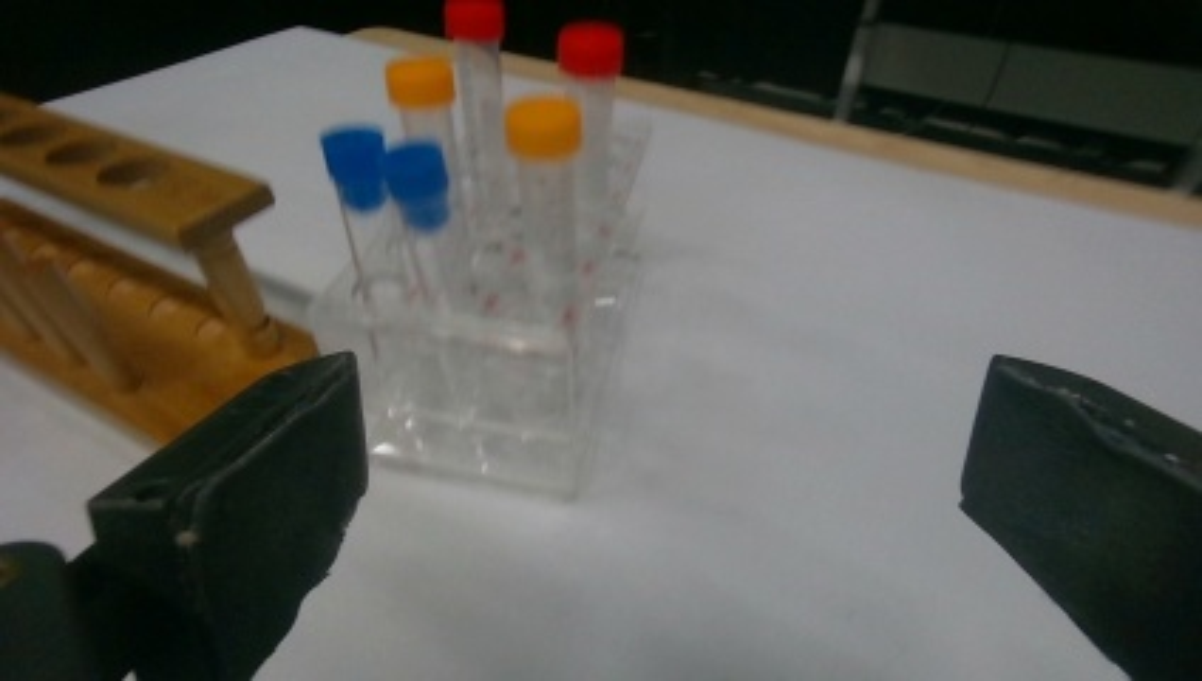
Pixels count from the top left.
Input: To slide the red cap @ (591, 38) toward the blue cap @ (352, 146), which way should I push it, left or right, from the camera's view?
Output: left
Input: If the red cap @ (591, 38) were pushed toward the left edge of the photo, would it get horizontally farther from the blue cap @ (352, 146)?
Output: no
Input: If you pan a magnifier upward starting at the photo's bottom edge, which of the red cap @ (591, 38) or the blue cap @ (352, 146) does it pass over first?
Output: the blue cap
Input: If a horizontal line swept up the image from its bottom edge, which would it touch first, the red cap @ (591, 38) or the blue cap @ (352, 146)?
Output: the blue cap
